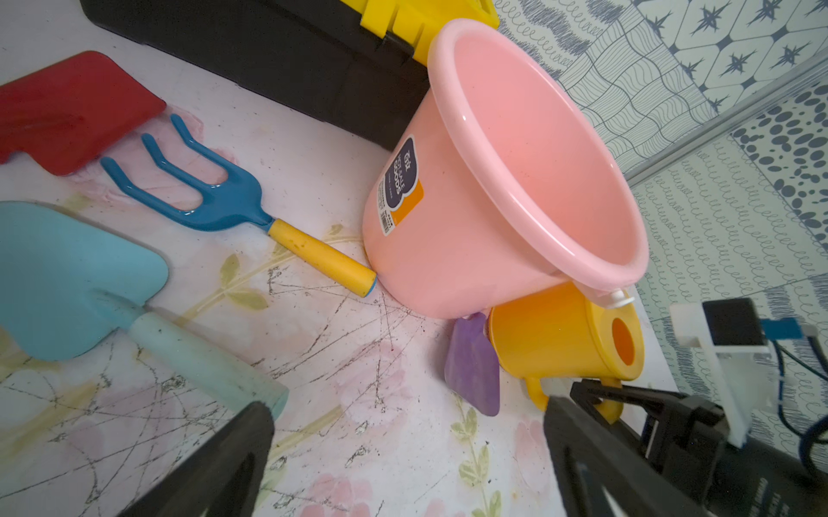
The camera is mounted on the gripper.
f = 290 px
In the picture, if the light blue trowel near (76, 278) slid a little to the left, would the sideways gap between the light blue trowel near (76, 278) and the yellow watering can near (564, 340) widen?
Yes.
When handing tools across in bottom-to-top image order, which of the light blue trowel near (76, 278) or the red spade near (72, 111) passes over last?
The red spade.
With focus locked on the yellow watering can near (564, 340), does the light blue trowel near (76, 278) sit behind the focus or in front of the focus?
In front of the focus.
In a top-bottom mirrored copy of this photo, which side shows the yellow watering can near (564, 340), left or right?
Right.
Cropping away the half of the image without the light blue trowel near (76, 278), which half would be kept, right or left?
Left.
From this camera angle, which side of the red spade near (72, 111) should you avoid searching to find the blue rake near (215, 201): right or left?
Left.
